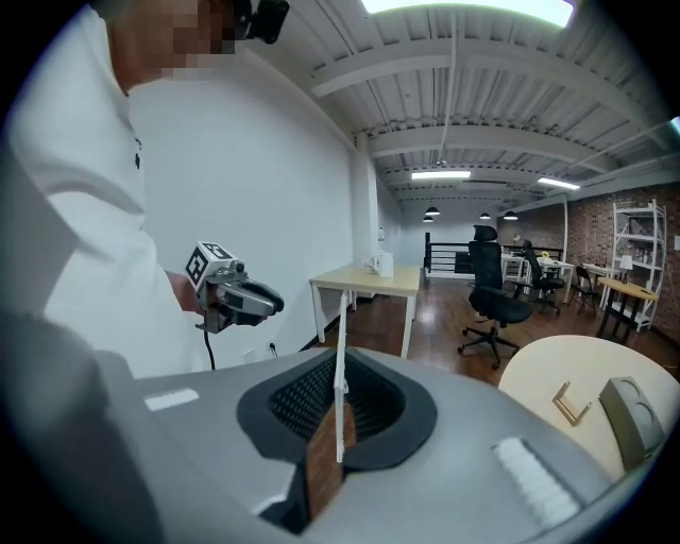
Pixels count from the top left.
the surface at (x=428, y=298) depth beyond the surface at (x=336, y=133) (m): 0.95
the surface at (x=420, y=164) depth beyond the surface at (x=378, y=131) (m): 1.14
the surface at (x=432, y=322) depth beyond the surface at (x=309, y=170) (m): 0.47
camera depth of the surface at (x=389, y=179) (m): 3.97
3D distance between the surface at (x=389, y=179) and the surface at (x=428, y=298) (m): 3.29
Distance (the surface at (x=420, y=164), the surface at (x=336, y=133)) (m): 2.61
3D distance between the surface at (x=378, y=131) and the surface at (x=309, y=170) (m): 1.73
